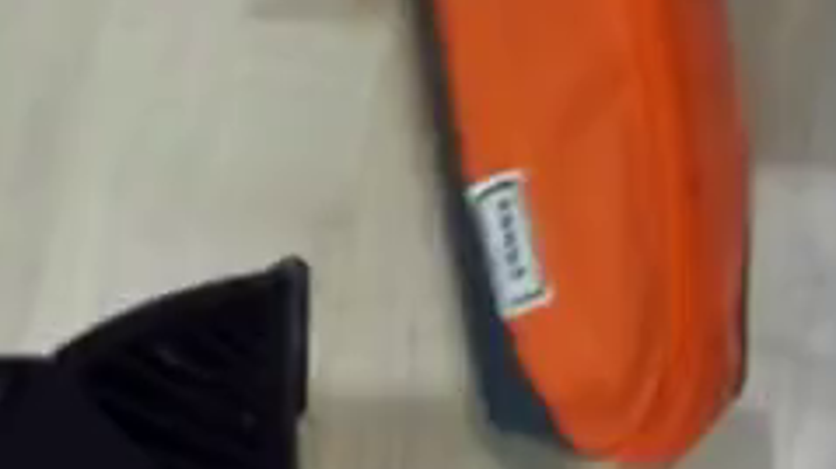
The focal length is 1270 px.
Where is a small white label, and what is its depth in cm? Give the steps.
Pixel: (498, 194)
Edges: (493, 176), (525, 308)
Span in the image = √((525 - 493)² + (308 - 176)²) = 136 px
Actual span ≈ 3.7 cm
Distance = focal length · actual span / span in the image = 1270 · 3.7 / 136 = 34.6 cm
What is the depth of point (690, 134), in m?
0.30
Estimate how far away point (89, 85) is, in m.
0.41
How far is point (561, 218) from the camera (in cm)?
33.2
